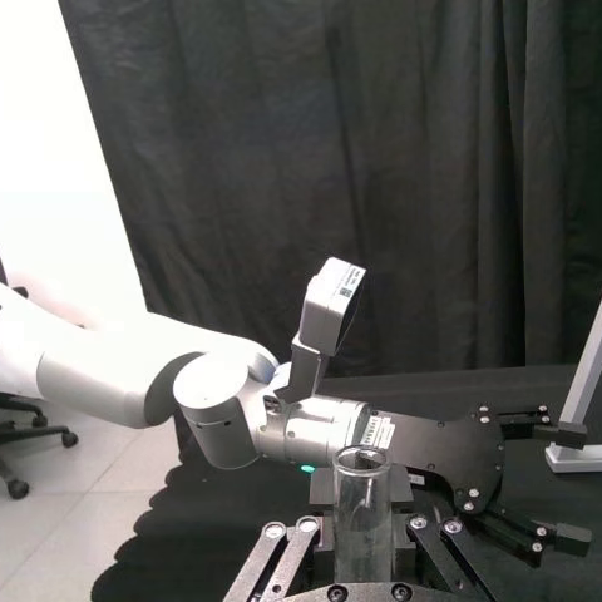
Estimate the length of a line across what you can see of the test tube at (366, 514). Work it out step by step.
True size ≈ 1.7 cm
Endpoints: (334, 514), (390, 514)
Size in pixels = 390 - 334 = 56 px
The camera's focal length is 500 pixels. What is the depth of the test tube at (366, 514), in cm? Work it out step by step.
Depth = focal length * true size / size in pixels = 500 * 1.7 / 56 = 15.2 cm
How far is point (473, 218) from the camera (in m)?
1.015
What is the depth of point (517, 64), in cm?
80.4
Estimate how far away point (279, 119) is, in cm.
116.3
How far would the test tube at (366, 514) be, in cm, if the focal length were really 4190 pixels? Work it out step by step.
Depth = focal length * true size / size in pixels = 4190 * 1.7 / 56 = 127.2 cm
